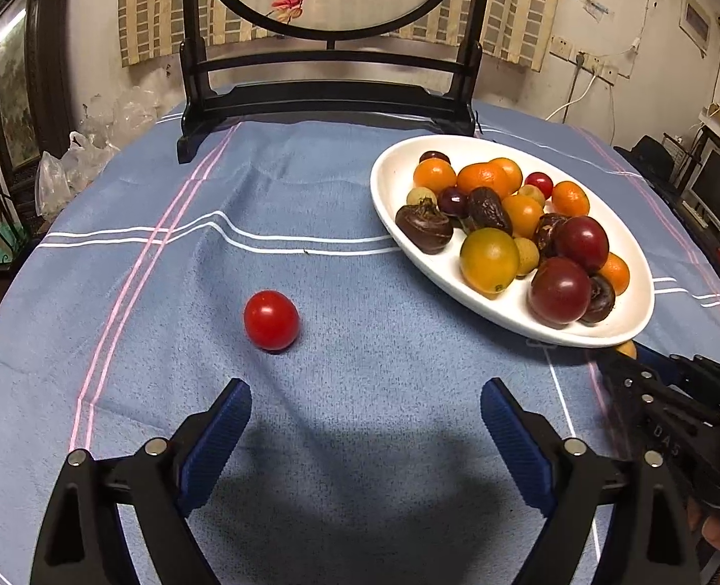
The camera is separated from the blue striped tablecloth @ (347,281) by 19.4 centimeters.
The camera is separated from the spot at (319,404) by 14.4 centimeters.
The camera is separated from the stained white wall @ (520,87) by 82.8 centimeters.
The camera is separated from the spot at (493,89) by 85.7 centimeters.
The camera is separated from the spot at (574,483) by 5.1 centimeters.
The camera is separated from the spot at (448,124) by 36.7 centimeters.
